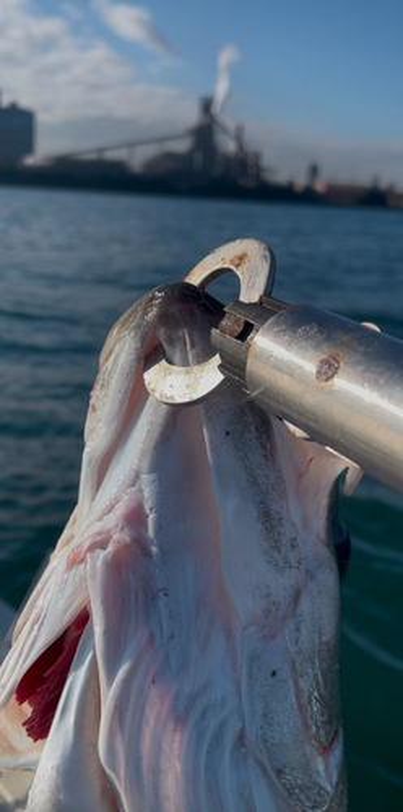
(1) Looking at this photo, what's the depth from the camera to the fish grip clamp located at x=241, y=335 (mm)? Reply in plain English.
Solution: Close to 259 millimetres.
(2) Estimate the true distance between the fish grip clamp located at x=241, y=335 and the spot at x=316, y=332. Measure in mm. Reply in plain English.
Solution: The distance is about 27 millimetres.
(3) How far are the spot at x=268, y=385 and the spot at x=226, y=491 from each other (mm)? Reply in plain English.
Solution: About 79 millimetres apart.
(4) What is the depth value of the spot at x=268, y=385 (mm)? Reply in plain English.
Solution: I'd estimate 242 millimetres.
